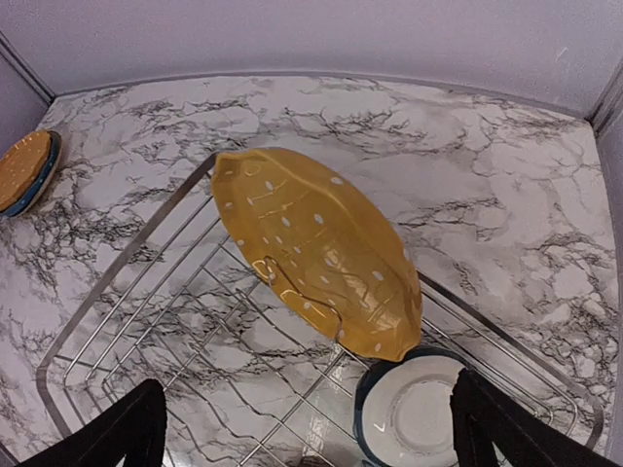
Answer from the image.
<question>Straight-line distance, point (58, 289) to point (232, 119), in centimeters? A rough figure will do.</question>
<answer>Approximately 36 centimeters.</answer>
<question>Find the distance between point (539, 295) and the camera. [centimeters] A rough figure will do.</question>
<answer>29 centimeters.</answer>
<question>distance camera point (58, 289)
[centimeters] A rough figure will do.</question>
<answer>Around 40 centimeters.</answer>
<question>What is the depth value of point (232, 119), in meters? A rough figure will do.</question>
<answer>Looks like 0.46 meters.</answer>
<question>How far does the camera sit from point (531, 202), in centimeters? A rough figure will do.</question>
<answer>Estimated at 33 centimeters.</answer>
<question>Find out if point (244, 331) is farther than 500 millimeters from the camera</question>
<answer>No</answer>
